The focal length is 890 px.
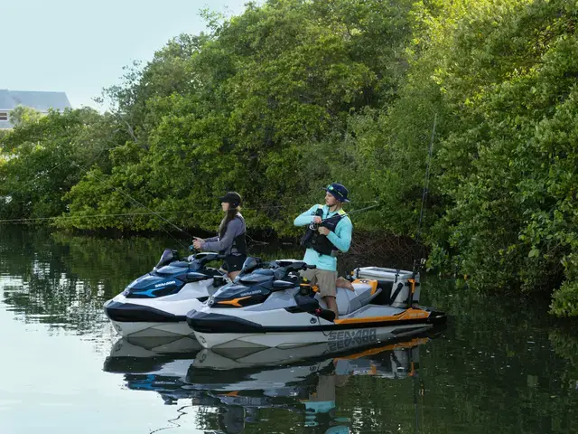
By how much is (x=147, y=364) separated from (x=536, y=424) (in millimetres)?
4832

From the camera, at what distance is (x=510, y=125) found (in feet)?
54.6

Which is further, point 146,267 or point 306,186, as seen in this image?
point 306,186

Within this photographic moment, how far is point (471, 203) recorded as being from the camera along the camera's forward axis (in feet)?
54.6

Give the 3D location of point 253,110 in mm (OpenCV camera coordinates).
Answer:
(-1411, -4198, 35062)

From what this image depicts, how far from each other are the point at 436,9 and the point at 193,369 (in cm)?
2501

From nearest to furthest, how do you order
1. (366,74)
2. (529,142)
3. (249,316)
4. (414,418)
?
(414,418) < (249,316) < (529,142) < (366,74)

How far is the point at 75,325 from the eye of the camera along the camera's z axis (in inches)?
538

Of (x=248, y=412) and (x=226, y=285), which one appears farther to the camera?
(x=226, y=285)

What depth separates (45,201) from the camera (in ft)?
162

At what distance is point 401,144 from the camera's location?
24438 millimetres

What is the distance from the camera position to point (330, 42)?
34.1 m

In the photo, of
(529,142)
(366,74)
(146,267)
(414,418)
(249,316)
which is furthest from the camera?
(366,74)

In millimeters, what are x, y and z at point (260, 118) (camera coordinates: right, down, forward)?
(-1135, -3908, 35344)

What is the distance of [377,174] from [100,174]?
72.7ft

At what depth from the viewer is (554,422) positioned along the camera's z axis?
8.30 metres

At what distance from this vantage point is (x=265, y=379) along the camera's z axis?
398 inches

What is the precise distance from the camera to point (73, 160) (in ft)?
157

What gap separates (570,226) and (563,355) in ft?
9.99

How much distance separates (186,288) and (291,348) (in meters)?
1.71

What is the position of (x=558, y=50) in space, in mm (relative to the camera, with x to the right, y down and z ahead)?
(4694, -2901, 15430)

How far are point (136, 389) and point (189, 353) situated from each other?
6.32 ft

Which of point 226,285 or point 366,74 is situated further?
point 366,74
